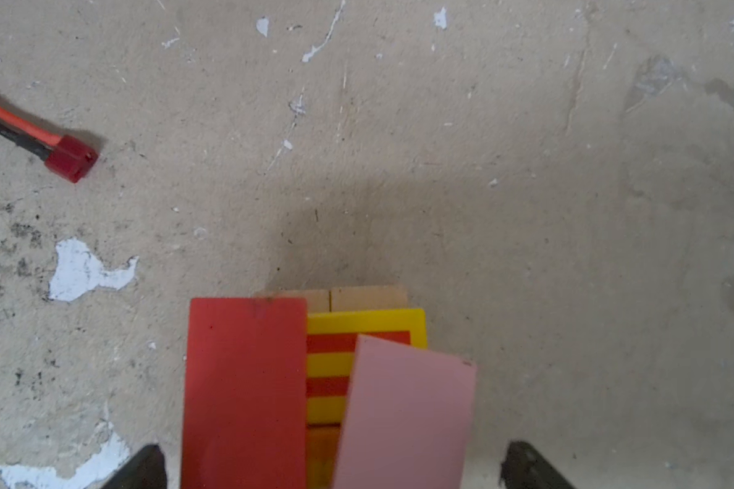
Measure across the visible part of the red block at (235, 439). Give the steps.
Physical size ~ 2.9 cm
Edge pixels: (183, 439), (305, 440)
Apparent size = sqrt((305 - 183)**2 + (440 - 439)**2) = 122 px
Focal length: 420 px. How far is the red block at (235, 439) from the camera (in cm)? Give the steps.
Distance from the camera = focal length * physical size / apparent size = 420 * 2.9 / 122 = 10.0 cm
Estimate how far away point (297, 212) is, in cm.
15.4
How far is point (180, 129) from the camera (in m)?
0.159
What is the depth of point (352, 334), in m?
0.117
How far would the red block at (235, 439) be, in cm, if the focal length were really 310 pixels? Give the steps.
Distance from the camera = focal length * physical size / apparent size = 310 * 2.9 / 122 = 7.4 cm
